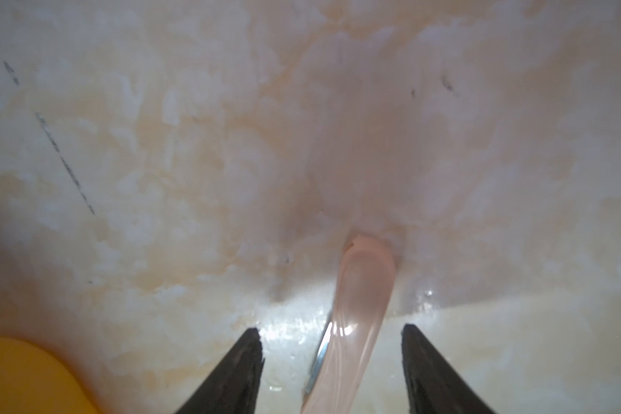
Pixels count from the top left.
Under 40 millimeters from my fingertips to the pink fruit knife @ [362, 289]? True or false? True.
